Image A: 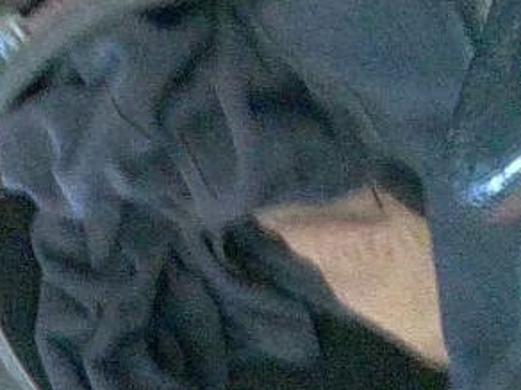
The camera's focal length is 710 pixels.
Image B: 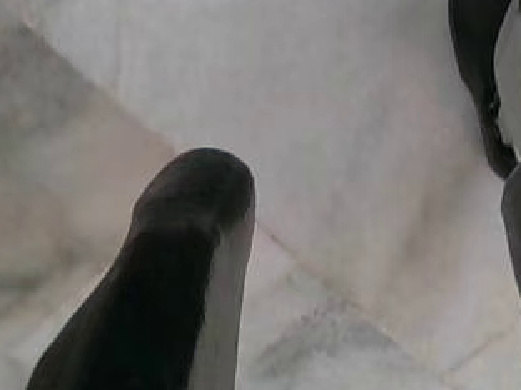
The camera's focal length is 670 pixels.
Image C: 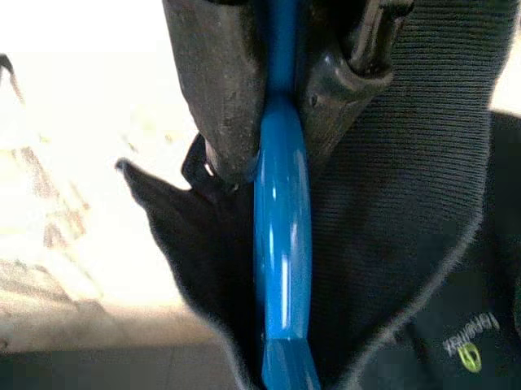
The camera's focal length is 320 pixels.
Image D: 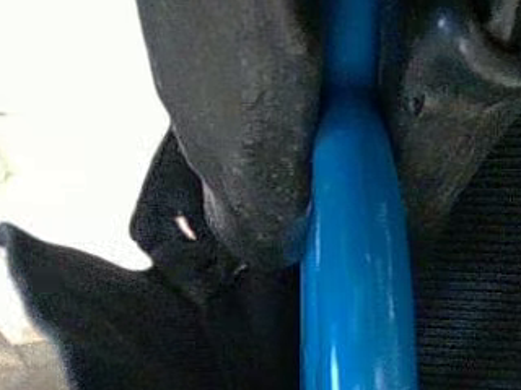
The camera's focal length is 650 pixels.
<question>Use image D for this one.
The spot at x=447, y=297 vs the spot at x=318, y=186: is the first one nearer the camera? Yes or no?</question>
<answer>No</answer>
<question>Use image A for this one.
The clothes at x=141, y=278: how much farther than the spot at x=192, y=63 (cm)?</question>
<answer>12.1</answer>
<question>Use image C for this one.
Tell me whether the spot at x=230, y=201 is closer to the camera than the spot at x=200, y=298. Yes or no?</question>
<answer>No</answer>
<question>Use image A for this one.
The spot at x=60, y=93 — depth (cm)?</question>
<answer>24.2</answer>
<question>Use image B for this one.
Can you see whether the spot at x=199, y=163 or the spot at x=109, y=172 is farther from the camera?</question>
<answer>spot at x=109, y=172</answer>
